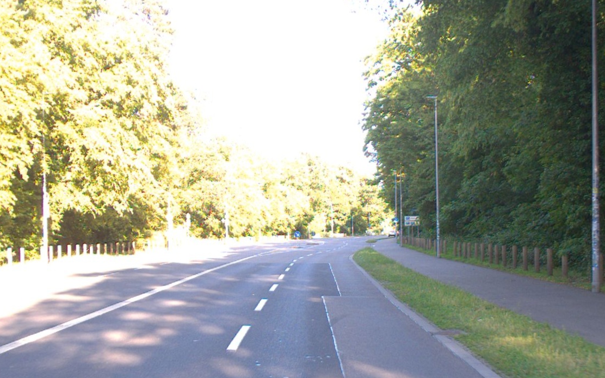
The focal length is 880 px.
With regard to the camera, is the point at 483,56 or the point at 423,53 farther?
the point at 423,53

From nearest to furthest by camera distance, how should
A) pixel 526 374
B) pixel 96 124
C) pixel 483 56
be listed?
pixel 526 374, pixel 483 56, pixel 96 124

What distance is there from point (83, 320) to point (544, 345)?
27.5 feet

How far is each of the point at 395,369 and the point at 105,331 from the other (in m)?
5.74

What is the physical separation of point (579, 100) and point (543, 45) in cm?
176

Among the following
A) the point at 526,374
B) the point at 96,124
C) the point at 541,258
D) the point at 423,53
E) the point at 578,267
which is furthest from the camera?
the point at 96,124

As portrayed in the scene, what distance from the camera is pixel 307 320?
622 inches

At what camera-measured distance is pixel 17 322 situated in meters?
15.1

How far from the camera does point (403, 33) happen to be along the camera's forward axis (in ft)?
91.4

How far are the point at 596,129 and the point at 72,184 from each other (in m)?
36.2

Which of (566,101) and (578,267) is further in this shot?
(578,267)

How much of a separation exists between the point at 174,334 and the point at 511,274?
18955mm

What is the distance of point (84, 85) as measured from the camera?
4996cm

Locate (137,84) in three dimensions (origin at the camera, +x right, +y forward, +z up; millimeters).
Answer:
(-9425, 50759, 5675)

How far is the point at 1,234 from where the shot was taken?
1673 inches

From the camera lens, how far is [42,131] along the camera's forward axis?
143 ft

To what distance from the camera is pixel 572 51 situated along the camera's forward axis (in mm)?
24757

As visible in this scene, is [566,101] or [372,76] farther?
[372,76]

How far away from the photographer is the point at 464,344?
12.6 m

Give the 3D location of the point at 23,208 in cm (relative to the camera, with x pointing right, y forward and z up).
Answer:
(-1476, 4681, -101)

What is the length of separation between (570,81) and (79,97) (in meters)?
30.1

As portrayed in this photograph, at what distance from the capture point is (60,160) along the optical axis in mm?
51089

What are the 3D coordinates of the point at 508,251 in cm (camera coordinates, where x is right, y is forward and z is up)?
(812, 3446, -235)
